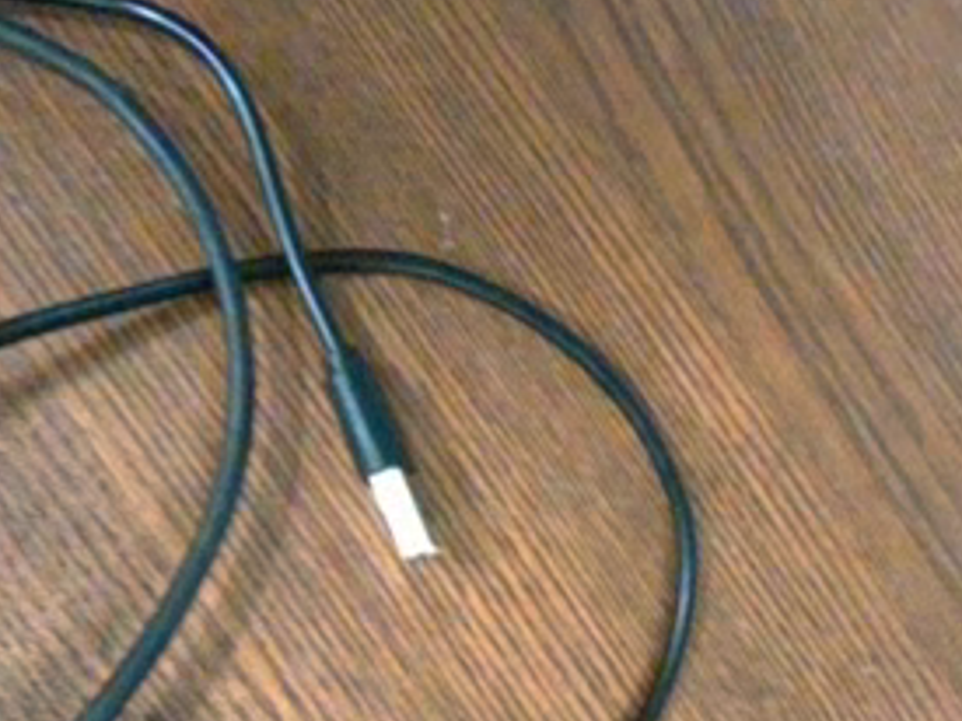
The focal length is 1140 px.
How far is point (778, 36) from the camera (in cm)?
21.4
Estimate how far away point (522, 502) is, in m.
0.182
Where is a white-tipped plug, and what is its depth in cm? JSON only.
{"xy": [390, 484], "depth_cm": 17.0}
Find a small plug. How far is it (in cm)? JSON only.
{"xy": [362, 404], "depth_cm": 17.1}
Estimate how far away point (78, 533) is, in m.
0.159
